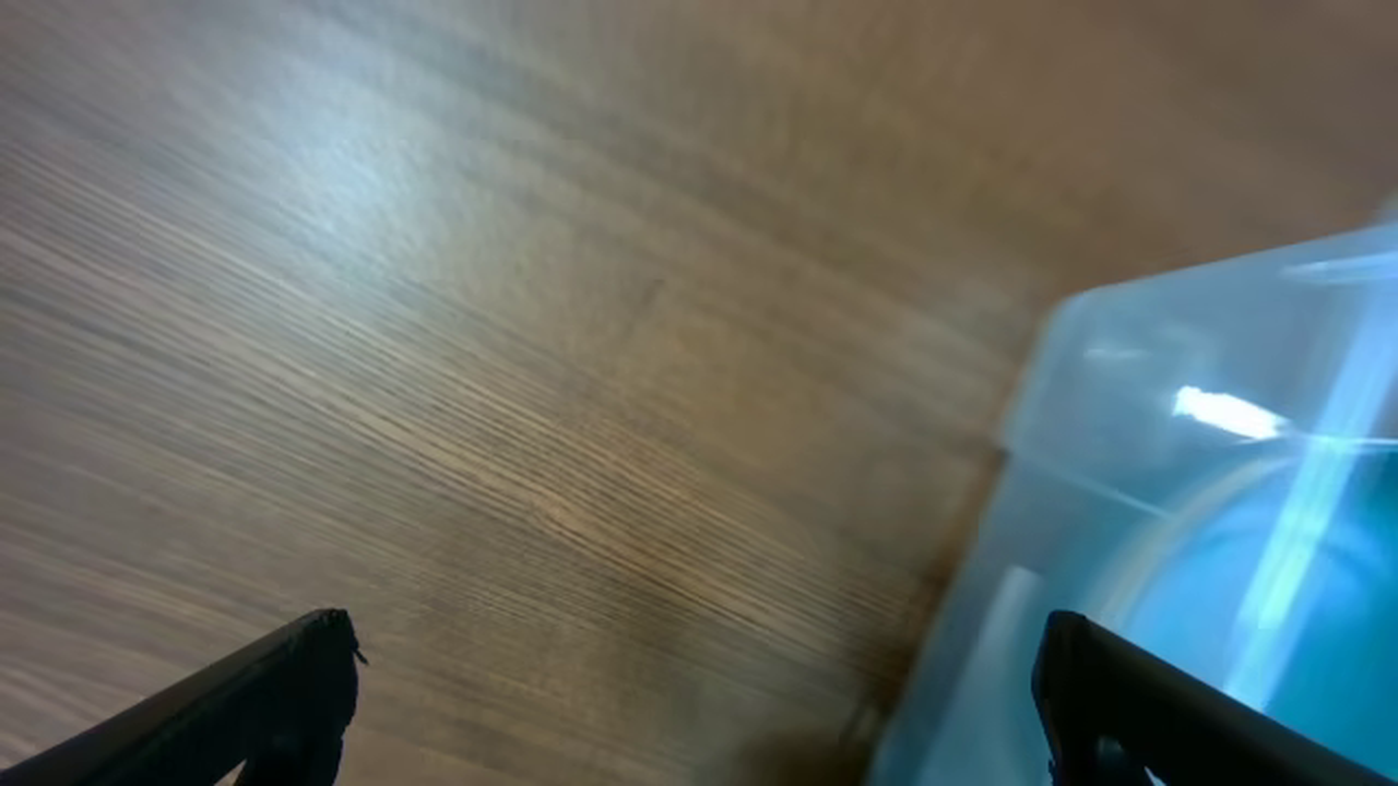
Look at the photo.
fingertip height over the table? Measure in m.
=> 0.171 m
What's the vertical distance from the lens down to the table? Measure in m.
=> 0.263 m
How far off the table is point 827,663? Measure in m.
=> 0.000 m
